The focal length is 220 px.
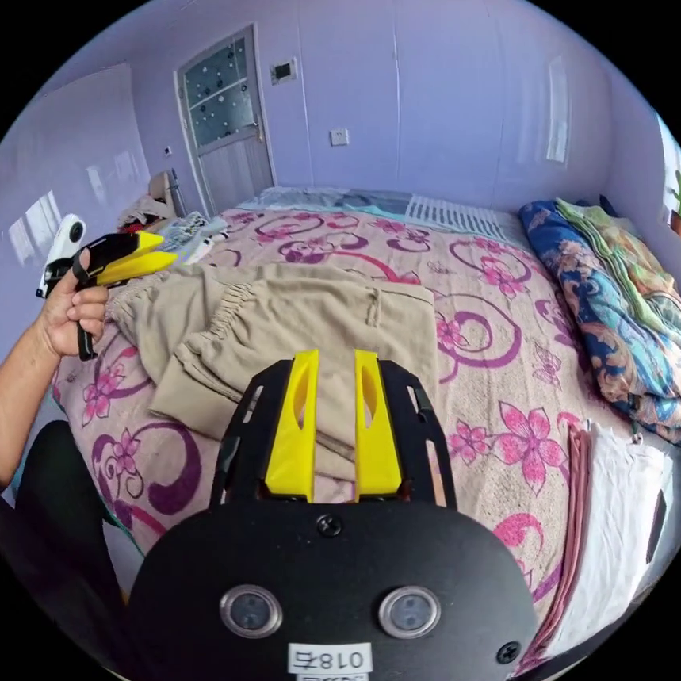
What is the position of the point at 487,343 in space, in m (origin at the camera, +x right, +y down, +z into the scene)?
(0.268, 0.002, 0.356)

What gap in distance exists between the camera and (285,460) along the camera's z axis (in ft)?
0.211

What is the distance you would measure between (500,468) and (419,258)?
0.521m

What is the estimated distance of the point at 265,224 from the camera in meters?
0.803

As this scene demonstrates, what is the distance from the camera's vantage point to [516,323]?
0.389 metres

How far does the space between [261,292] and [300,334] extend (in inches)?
4.28

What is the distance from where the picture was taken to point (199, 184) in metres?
1.592

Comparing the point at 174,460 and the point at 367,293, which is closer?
the point at 174,460

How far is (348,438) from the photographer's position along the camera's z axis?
0.237m

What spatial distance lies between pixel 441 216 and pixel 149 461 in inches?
48.93

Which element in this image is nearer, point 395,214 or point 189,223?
point 189,223

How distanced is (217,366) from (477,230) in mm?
1059

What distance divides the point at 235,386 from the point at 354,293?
228 millimetres

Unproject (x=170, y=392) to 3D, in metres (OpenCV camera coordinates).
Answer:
(-0.250, 0.072, 0.267)

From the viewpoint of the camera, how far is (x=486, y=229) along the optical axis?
82.5 centimetres

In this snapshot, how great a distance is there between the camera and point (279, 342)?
1.044 feet

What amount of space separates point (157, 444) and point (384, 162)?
5.248 feet

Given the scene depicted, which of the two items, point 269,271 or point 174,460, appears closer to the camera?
point 174,460

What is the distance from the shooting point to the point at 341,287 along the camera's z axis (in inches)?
14.28

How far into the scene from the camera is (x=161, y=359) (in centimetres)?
32.2

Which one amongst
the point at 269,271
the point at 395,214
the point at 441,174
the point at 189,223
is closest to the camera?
the point at 269,271

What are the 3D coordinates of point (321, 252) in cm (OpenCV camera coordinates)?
(-5.1, -24.1, 58.7)

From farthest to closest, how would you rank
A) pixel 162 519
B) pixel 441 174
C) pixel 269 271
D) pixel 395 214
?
pixel 441 174 > pixel 395 214 > pixel 269 271 > pixel 162 519
